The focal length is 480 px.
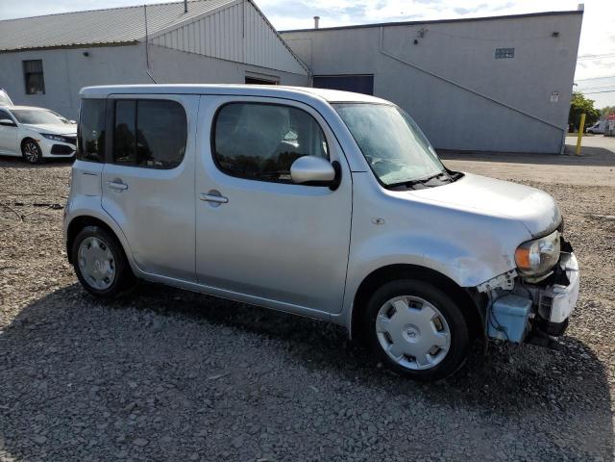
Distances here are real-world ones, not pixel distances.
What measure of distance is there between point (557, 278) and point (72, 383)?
10.8 ft

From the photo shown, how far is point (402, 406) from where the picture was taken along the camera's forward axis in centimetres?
304

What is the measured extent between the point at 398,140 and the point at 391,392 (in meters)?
1.85

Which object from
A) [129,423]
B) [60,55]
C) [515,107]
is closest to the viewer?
[129,423]

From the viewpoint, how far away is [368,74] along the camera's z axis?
24688 mm

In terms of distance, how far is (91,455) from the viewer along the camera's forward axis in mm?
2561

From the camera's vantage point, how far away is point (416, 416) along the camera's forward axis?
9.66ft

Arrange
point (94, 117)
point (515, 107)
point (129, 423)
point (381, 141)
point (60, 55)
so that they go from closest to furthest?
point (129, 423)
point (381, 141)
point (94, 117)
point (60, 55)
point (515, 107)

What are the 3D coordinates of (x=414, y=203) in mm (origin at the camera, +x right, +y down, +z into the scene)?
(677, -173, 3061)

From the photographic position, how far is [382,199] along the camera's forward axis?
3131mm

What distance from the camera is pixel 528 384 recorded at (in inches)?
129

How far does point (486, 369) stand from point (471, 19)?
73.9 feet

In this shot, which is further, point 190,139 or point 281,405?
point 190,139

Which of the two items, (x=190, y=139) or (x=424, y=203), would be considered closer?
(x=424, y=203)

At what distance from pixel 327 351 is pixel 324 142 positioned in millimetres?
1563

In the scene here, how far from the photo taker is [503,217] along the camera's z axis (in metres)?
2.90

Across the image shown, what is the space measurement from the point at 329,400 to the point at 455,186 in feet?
5.82

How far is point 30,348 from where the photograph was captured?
144 inches

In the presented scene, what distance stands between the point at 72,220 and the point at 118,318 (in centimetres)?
106

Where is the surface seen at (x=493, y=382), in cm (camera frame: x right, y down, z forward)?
(127, 103, 330)

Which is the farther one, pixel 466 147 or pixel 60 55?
pixel 466 147

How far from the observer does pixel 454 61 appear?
2298cm

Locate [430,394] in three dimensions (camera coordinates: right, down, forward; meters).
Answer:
(0.81, 1.07, 3.17)
